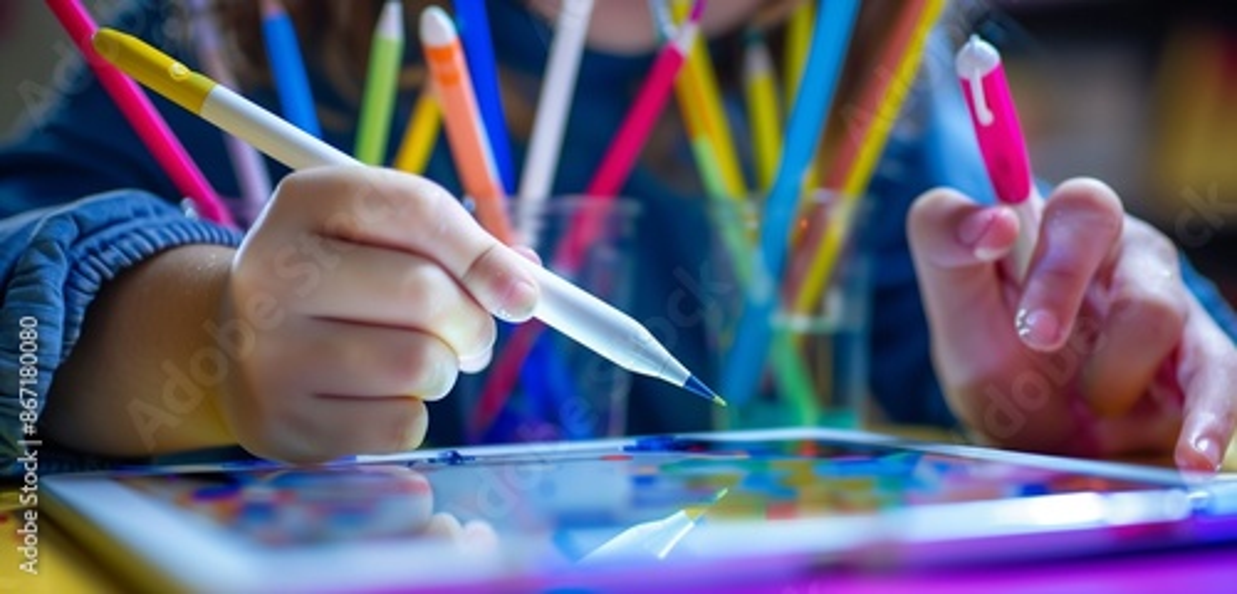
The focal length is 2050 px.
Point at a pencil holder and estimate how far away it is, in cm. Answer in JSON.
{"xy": [547, 357], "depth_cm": 56.7}
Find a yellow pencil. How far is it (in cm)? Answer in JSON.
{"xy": [763, 110], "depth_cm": 67.6}
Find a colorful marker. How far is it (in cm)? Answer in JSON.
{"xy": [1000, 142], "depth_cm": 52.3}
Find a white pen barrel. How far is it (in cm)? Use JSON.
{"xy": [604, 330], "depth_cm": 44.7}
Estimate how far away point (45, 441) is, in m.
0.508
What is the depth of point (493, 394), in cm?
57.2
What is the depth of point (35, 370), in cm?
48.2
